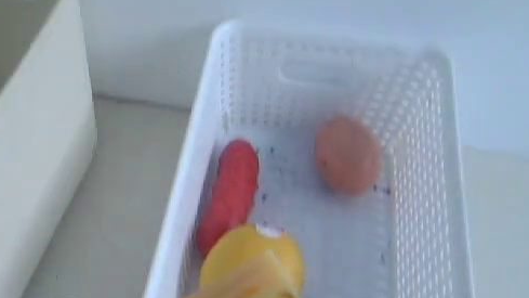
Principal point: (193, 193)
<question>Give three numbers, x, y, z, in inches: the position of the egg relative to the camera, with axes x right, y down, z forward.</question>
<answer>(4.0, -1.0, 13.9)</answer>
